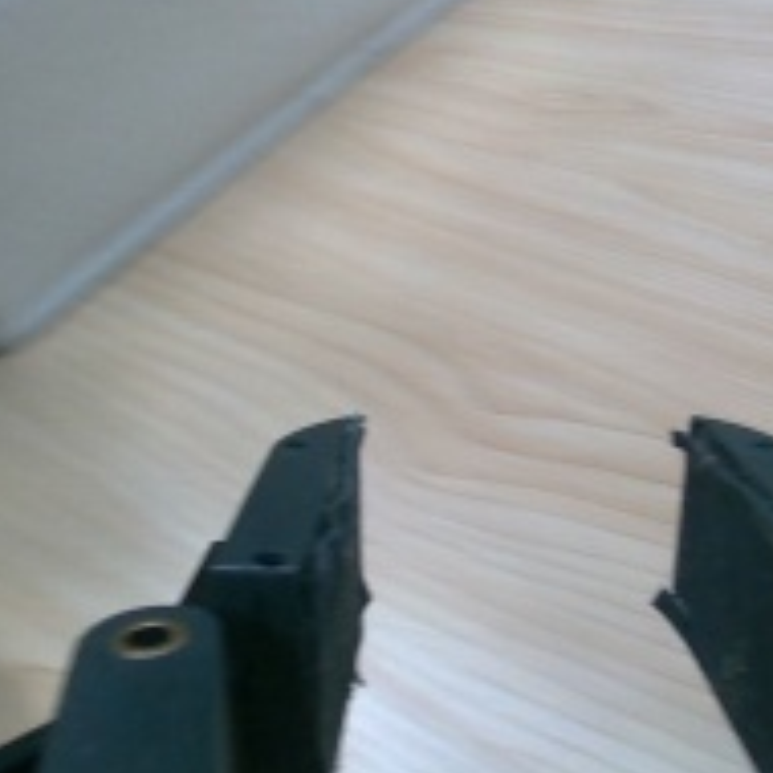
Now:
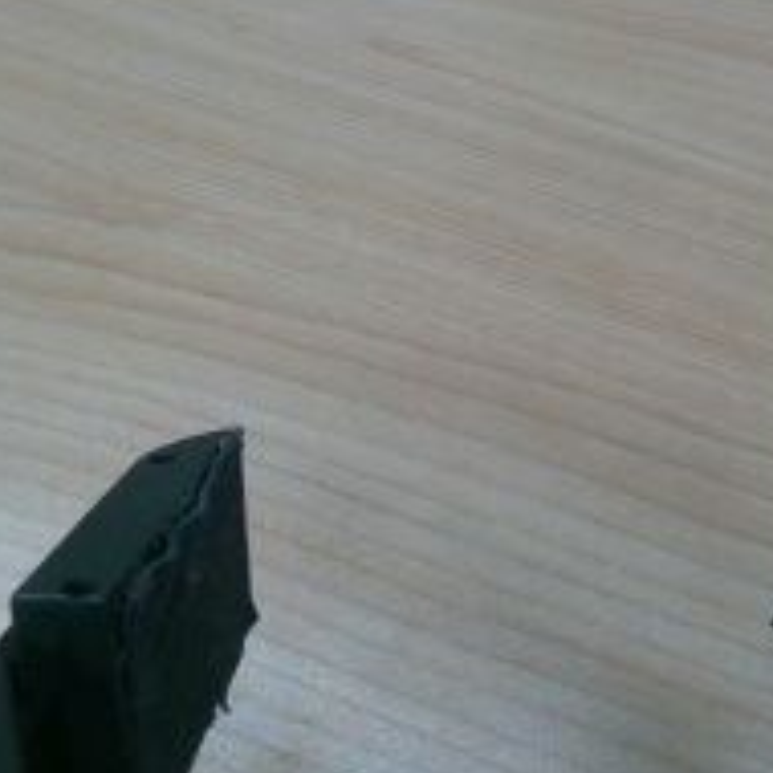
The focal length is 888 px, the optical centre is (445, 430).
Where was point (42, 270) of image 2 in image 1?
[662, 498]
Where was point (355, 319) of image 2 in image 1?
out of view
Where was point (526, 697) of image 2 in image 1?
out of view
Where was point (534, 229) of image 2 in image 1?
out of view
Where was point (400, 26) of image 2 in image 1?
out of view
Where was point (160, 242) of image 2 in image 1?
hidden
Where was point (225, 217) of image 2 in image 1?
out of view
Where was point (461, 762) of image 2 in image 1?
out of view
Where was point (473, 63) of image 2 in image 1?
out of view
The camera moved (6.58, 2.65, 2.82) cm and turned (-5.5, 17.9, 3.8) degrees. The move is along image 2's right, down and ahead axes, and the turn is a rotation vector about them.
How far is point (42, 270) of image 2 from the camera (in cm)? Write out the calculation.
Match in image 1: (662, 498)
Lens distortion: small
With the camera's turn undone = (662, 498) rotated by (5.5, -17.9, -3.8) degrees = (381, 406)
Disparity in x = 381 − 42 = 339 px
Pixels from centre = 381 − 445 = -64 px
Depth = (focal length × move right − pixels from centre × move ahead) ÷ disparity = (888 × 6.58 − (-64) × 2.82) ÷ 339 = (5843.04 − (-180.48)) ÷ 339 = 6023.52 ÷ 339 = 17.8 cm
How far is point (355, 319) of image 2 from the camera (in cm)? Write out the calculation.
Match in image 1: out of view, so can't triangulate
Estimated depth ≈ 17.1 cm
